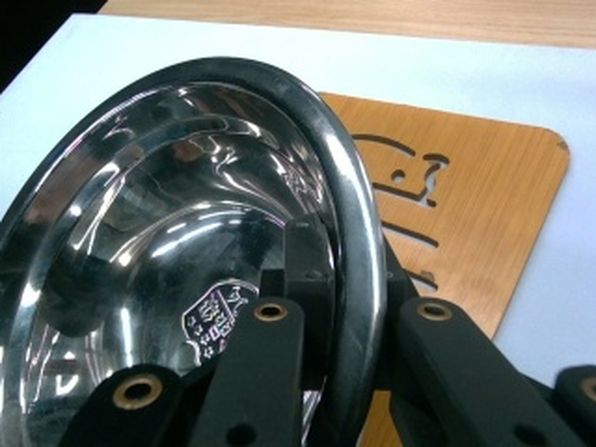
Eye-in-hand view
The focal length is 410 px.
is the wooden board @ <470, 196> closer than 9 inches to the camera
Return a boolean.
true
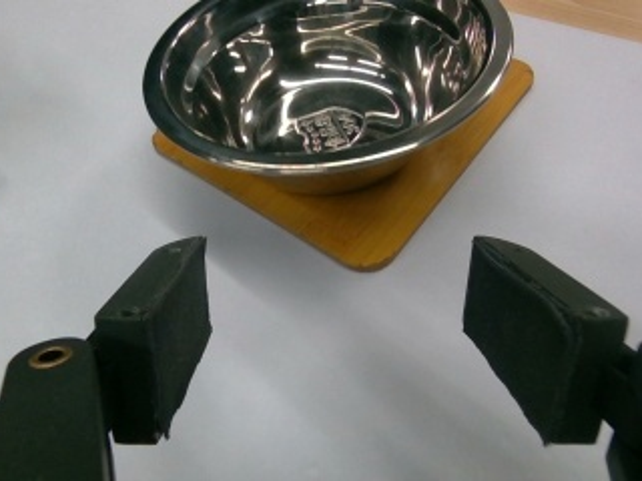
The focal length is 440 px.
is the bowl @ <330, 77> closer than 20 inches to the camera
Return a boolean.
true
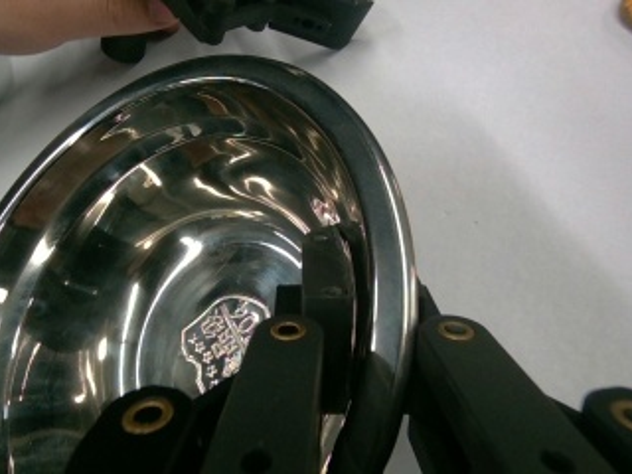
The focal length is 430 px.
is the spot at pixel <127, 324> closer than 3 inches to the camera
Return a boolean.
false
